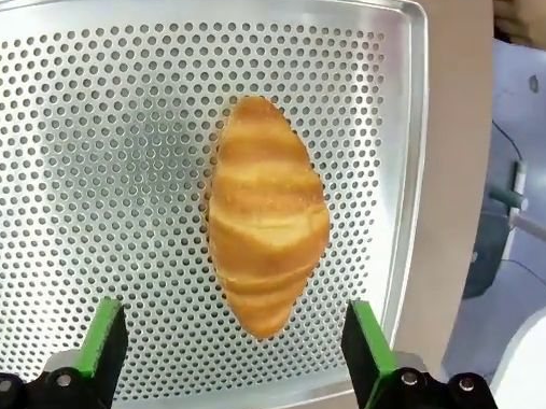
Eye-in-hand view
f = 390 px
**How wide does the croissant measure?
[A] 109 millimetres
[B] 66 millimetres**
[B] 66 millimetres

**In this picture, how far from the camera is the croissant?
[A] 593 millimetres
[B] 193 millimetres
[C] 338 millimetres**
[B] 193 millimetres

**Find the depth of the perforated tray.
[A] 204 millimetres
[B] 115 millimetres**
[A] 204 millimetres

